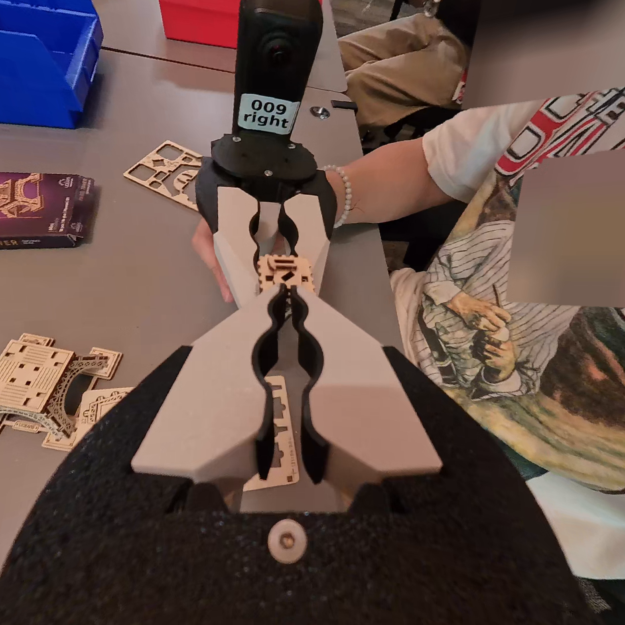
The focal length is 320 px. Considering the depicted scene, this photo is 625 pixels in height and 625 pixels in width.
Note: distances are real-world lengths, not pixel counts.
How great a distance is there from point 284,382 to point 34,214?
0.988 ft

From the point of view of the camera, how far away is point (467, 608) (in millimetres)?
44

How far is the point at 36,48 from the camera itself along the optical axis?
1.047 ft

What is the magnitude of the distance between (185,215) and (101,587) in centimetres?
38.5

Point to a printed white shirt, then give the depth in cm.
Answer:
(528, 352), 29.6 cm

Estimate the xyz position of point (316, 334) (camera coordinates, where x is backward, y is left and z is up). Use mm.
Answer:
(-102, -1, -7)

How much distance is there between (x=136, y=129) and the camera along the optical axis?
43.1cm

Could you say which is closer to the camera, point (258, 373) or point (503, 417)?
point (258, 373)

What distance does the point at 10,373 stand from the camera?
0.700 ft

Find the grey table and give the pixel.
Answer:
(139, 290)

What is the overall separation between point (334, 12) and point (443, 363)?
11.427 ft

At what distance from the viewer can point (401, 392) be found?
0.083 meters

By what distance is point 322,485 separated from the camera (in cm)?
25.9

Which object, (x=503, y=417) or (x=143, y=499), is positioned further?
(x=503, y=417)

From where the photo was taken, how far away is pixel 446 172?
412mm

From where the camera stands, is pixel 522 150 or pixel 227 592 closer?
pixel 227 592

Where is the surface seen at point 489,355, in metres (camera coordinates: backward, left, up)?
(-0.325, -0.170, -0.043)

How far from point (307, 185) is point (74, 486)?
0.213 meters

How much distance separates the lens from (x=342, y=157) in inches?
19.70
